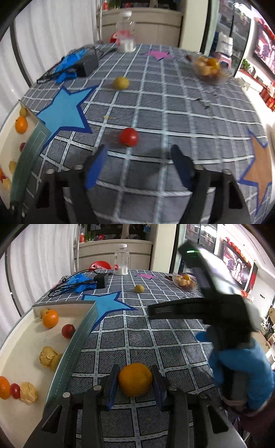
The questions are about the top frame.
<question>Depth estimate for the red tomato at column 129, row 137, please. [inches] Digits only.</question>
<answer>4.6</answer>
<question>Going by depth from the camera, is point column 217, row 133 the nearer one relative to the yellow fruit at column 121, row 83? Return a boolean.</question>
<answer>True</answer>
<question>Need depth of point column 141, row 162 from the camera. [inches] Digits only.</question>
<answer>4.5</answer>
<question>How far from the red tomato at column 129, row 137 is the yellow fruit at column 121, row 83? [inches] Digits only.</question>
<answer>4.2</answer>
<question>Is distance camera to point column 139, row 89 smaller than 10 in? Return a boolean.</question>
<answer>True</answer>
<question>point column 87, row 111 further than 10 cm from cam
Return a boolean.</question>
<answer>True</answer>
